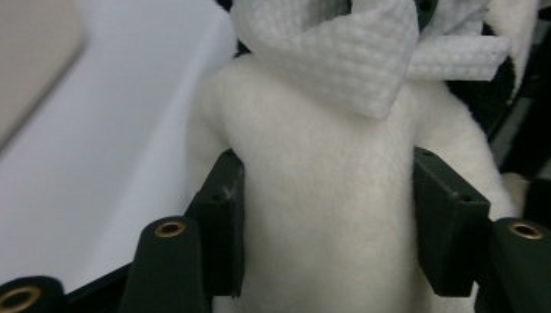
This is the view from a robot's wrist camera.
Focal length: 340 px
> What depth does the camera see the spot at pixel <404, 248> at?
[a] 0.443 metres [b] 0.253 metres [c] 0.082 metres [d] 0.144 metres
c
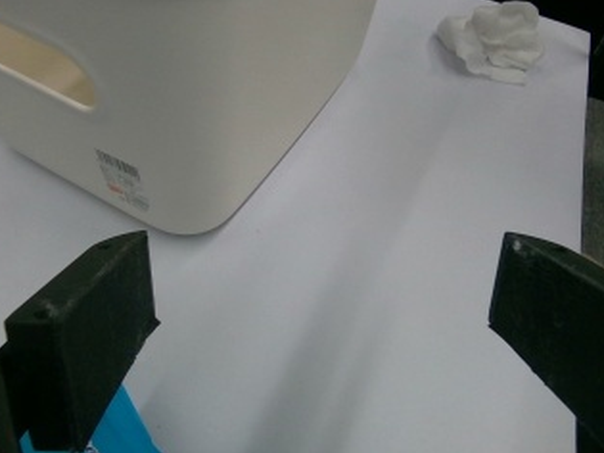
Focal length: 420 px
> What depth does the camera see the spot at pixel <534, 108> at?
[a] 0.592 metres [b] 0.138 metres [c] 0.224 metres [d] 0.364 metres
d
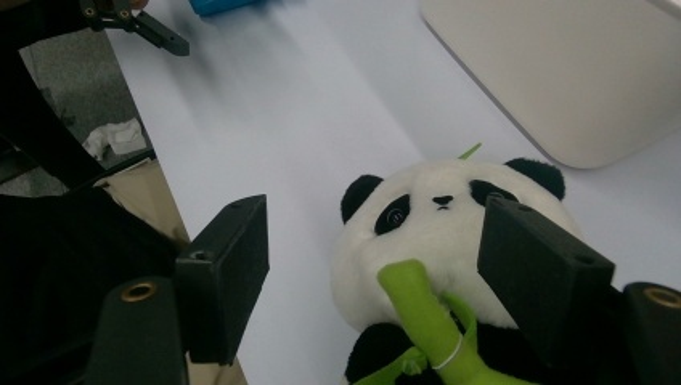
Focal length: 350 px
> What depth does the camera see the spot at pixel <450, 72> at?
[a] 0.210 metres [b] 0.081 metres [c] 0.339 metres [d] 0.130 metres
c
